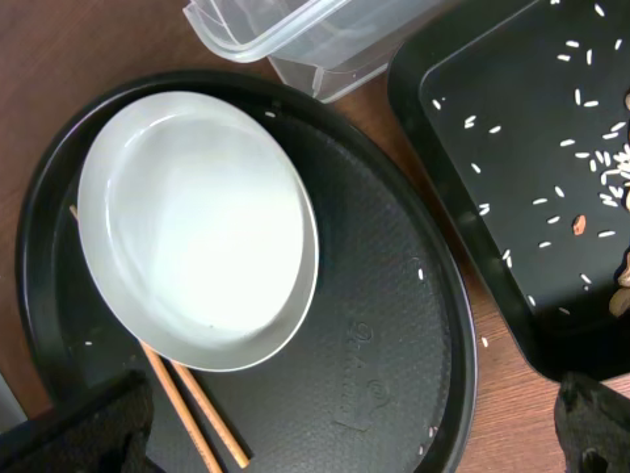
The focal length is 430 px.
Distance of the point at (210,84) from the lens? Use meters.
0.264

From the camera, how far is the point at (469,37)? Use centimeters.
21.3

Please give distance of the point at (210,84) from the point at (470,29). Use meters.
0.153

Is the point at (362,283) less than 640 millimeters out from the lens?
yep

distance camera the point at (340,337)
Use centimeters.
28.3

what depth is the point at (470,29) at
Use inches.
8.2

